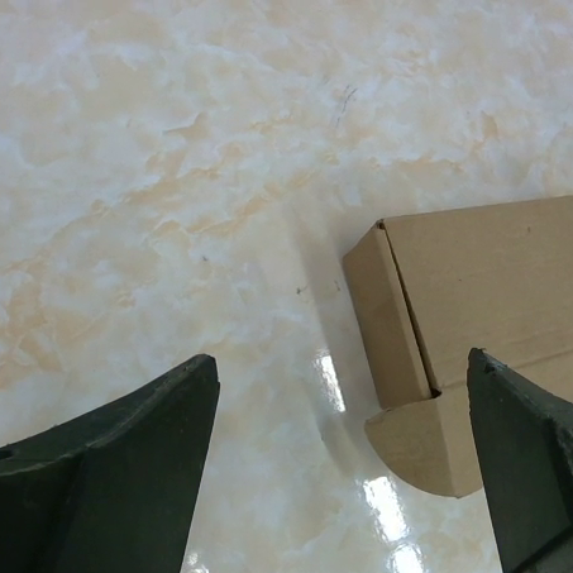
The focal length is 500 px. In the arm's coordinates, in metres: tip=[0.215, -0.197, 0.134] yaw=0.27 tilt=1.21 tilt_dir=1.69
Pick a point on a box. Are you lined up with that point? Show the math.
Box: at (542, 282)
Where the gripper would land if lowered straight down: (258, 406)
Gap right in the image ≈ 0.142 m
Gap up in the image ≈ 0.067 m
Image right, in the arm's axes = (cos(yaw), sin(yaw)) = (cos(0.27), sin(0.27)) = (0.964, 0.267)
Image up, in the arm's axes = (-sin(yaw), cos(yaw)) = (-0.267, 0.964)
Move = gap right · image right + gap up · image up = 0.142 · (0.964, 0.267) + 0.067 · (-0.267, 0.964) = (0.119, 0.103) m
Target = tip + move = (0.215, -0.197) + (0.119, 0.103) = (0.334, -0.094) m
Length of the move = √(0.119² + 0.103²) = 0.157 m
Lined up (within 0.02 m)? 0.157 ≥ 0.02, so no
